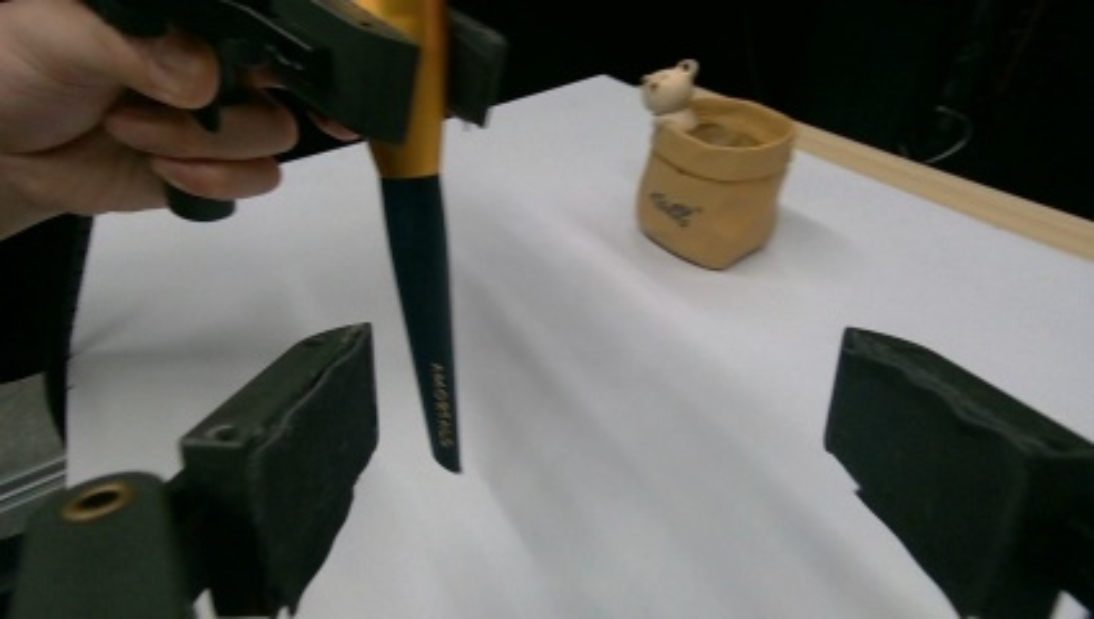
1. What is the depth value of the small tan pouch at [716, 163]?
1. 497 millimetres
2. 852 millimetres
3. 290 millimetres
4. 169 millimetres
3
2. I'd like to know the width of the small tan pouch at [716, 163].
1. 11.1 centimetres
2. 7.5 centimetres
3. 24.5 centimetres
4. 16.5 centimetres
2
